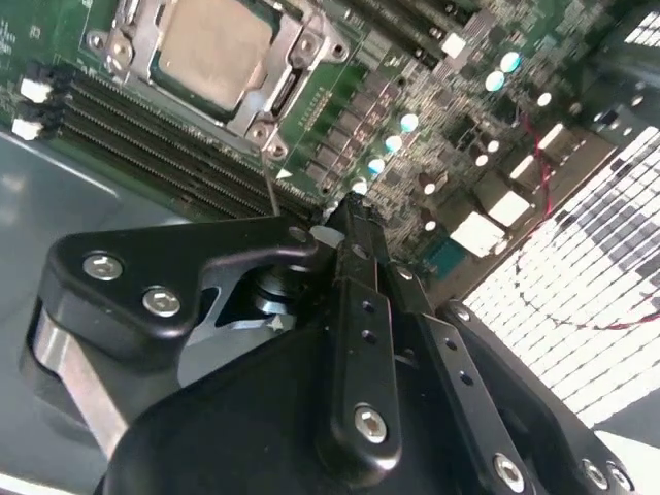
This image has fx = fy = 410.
what depth is the pale silver-grey cpu at [210, 47] at
17.6 cm
checking depth order, the shiny silver cover at [291, 62] or the spot at [470, 192] nearer the camera?
the shiny silver cover at [291, 62]
I wonder if the spot at [275, 202] is further away from the camera than the spot at [315, 28]. Yes or no?
yes
What's the z-distance of the green board at [340, 102] from the camera?
19.5 cm
